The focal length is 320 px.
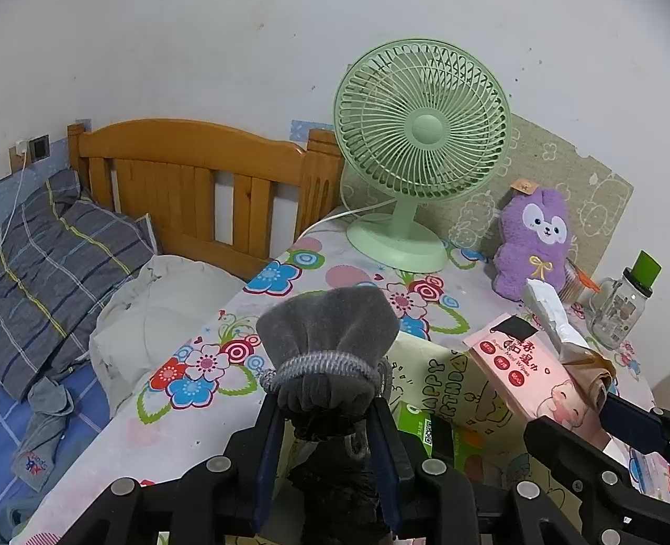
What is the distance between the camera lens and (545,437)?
9.7cm

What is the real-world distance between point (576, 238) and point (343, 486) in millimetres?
623

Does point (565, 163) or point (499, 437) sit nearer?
point (499, 437)

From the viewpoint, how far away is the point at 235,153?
2.089ft

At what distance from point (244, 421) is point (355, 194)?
0.503 m

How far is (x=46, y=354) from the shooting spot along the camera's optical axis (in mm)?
454

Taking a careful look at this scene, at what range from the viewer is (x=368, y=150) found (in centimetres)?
36.8

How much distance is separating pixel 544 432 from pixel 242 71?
737mm

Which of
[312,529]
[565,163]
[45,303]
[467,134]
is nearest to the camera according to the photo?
[312,529]

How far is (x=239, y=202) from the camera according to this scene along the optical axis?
694 millimetres

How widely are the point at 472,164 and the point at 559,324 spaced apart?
26.8 centimetres

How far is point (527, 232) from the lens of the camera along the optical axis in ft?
1.486

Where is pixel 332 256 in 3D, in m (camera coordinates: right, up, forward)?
(-0.003, 0.023, 0.465)

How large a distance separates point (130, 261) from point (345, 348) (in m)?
0.743

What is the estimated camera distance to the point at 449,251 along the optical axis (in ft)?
1.863

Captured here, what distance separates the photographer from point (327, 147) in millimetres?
567

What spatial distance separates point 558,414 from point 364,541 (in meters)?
0.122

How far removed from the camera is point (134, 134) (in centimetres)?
69.1

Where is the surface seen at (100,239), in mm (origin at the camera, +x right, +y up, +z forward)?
(-574, 106, 644)

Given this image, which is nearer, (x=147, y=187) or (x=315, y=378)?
(x=315, y=378)

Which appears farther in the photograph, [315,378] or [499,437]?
[499,437]

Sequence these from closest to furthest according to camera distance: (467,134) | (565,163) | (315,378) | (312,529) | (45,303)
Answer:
(315,378)
(312,529)
(467,134)
(565,163)
(45,303)

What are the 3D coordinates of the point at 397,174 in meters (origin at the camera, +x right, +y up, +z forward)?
(0.076, 0.121, 0.376)
